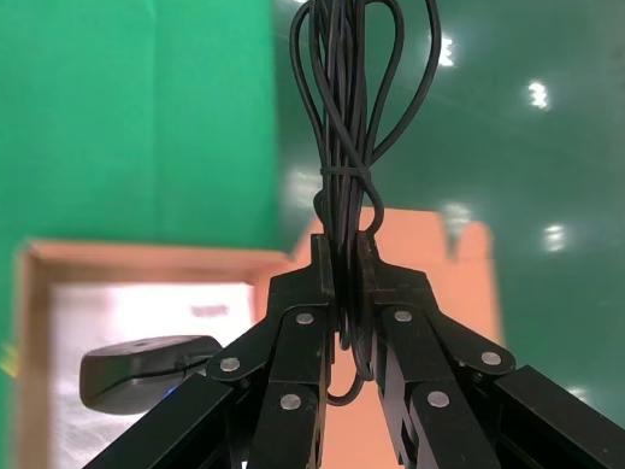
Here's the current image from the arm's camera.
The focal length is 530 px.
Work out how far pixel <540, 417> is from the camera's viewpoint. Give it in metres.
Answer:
0.086
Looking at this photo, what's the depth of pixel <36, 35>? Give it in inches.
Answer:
14.8
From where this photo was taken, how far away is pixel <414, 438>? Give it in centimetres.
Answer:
8.7
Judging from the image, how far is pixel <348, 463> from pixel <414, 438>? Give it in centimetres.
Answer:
30.4
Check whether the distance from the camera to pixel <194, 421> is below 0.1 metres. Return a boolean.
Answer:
true
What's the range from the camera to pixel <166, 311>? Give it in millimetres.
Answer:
385
